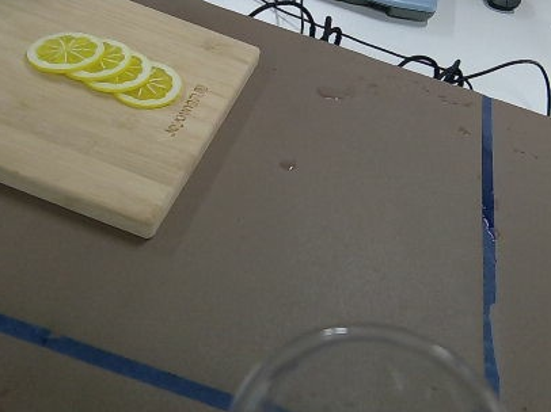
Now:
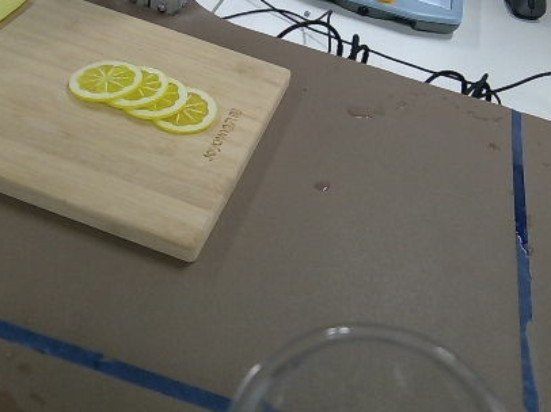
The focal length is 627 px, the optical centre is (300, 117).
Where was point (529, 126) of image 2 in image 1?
[500, 112]
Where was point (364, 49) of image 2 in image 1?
[336, 32]
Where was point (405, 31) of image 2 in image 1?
[379, 18]
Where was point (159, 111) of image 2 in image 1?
[120, 84]
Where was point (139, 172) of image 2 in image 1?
[96, 146]
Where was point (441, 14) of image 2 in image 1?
[416, 1]
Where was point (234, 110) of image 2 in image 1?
[199, 86]
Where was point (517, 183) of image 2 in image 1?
[486, 167]
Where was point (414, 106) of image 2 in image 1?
[385, 88]
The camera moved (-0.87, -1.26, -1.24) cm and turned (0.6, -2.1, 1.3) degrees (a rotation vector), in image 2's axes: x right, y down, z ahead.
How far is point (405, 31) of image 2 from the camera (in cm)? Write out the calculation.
In image 1: (379, 18)
Lens distortion: small
With the camera's turn undone = (379, 18) rotated by (-0.6, 2.1, -1.3) degrees = (400, 22)
Disparity in y = 22 - 31 = -9 px, too small to triangulate
Estimated depth ≈ 95.7 cm
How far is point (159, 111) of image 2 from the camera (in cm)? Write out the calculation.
In image 1: (120, 84)
Lens distortion: small
With the camera's turn undone = (120, 84) rotated by (-0.6, 2.1, -1.3) degrees = (144, 95)
Disparity in y = 95 - 111 = -16 px
Pixels from centre = 95 - 117 = -22 px
Depth = (focal length × move down - pixels from centre × move ahead) / disparity = (627 × (-1.26) - (-22) × (-1.24)) / (-16) = (-790.02 - 27.28) / (-16) = -817.3 / (-16) = 51.1 cm
